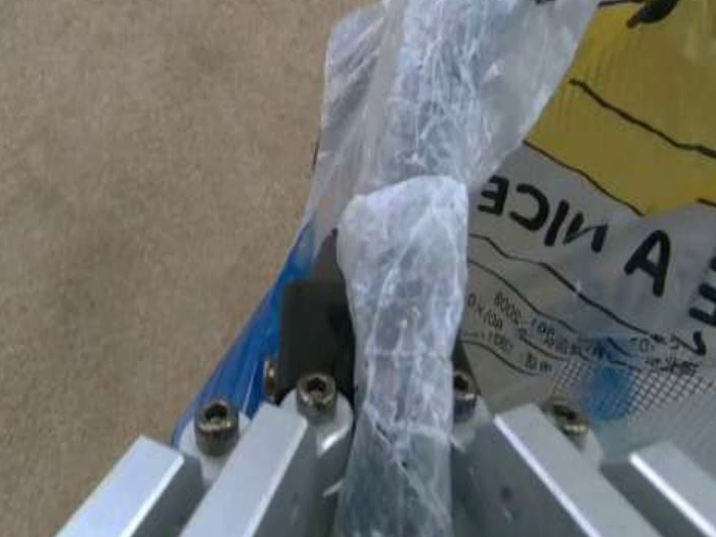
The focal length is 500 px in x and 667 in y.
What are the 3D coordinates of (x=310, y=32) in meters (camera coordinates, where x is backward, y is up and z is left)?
(-0.542, 0.193, 0.051)

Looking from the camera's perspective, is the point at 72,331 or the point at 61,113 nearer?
the point at 72,331

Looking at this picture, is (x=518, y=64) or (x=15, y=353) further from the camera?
(x=15, y=353)

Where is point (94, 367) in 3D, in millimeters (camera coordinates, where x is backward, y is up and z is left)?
(-372, -58, 206)

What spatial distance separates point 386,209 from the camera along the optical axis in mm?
100

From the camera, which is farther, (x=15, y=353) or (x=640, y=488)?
(x=15, y=353)

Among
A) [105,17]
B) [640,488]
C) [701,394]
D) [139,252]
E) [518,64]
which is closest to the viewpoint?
[640,488]

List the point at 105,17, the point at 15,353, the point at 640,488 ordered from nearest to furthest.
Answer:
the point at 640,488
the point at 15,353
the point at 105,17

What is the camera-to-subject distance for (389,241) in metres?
0.097

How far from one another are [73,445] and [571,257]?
344 mm

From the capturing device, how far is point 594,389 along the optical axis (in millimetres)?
239

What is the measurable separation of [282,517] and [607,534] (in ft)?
0.151

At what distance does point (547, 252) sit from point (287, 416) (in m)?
0.156

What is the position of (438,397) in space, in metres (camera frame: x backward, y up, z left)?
(-0.091, -0.017, -0.014)

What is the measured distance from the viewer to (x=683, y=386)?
0.214 metres

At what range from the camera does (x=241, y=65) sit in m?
0.504

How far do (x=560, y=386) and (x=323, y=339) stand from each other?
17.7 cm

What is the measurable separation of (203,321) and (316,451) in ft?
1.101

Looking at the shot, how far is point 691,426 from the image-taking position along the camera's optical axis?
0.218 meters

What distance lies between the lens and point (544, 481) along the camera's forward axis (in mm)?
78

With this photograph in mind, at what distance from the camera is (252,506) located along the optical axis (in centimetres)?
7.1

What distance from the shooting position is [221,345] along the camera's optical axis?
0.403m

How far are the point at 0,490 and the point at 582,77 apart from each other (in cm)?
39.9
